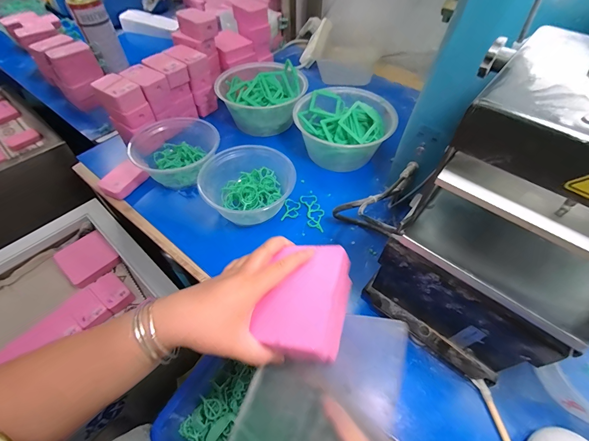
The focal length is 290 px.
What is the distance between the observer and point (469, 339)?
11.58 inches

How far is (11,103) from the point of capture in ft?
2.76

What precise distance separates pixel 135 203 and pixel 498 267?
48.0cm

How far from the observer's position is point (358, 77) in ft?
2.30

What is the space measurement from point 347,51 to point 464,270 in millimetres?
691

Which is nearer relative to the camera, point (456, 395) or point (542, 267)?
point (542, 267)

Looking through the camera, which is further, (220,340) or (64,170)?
(64,170)

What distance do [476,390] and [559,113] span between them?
283 mm

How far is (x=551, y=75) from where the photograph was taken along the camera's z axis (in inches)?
6.73

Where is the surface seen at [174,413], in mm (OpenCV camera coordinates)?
(-152, 244, 369)

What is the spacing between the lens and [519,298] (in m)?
0.21

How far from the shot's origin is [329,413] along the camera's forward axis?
24.1 cm

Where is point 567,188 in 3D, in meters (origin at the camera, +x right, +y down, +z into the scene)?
(0.143, -0.017, 0.153)

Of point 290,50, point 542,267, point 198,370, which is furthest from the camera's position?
point 290,50

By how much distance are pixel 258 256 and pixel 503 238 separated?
0.22 metres

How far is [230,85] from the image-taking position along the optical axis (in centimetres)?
56.2

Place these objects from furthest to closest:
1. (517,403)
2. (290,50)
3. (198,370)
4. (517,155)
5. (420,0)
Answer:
(290,50) > (420,0) > (198,370) > (517,403) > (517,155)

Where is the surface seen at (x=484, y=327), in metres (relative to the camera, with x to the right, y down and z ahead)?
(0.171, 0.097, 0.263)

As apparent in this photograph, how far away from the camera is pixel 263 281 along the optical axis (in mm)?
281

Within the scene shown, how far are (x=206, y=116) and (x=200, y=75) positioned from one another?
8.1 centimetres

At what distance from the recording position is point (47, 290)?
597 mm

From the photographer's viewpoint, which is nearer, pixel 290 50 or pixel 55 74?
pixel 55 74

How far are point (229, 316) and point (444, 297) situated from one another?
200 millimetres
